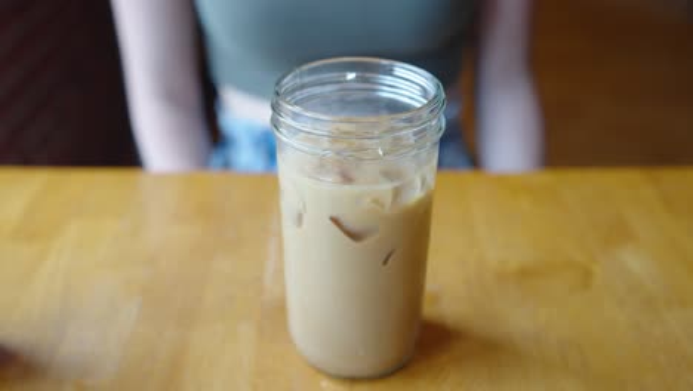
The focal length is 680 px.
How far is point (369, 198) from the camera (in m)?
0.46
